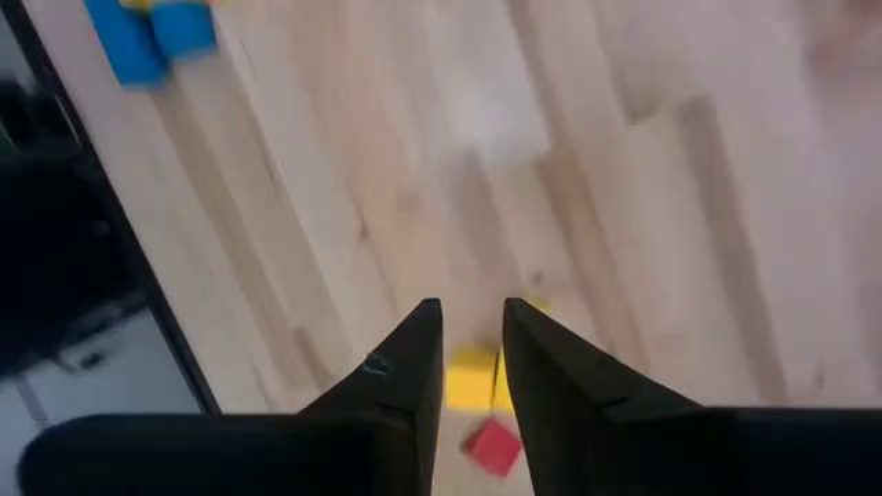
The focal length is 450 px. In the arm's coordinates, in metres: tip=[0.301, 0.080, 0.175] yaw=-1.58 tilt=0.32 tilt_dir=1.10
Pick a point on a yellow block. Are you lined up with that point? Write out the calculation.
Yellow block: pixel (473, 376)
Where the gripper would land: (540, 215)
Offset right in the picture ≈ -0.034 m
Offset up in the picture ≈ -0.099 m
Picture right, in the arm's axes = (cos(yaw), sin(yaw)) = (cos(-1.58), sin(-1.58)) = (-0.009, -1.000)
Picture up, in the arm's axes = (-sin(yaw), cos(yaw)) = (1.000, -0.009)
Move = offset right · picture right + offset up · picture up = -0.034 · (-0.009, -1.000) + (-0.099) · (1.000, -0.009) = (-0.099, 0.035) m
Target = tip + move = (0.301, 0.080) + (-0.099, 0.035) = (0.202, 0.115) m
Distance to move = √((-0.099)² + 0.035²) = 0.105 m
Lined up (within 0.02 m)? 0.105 ≥ 0.02, so no
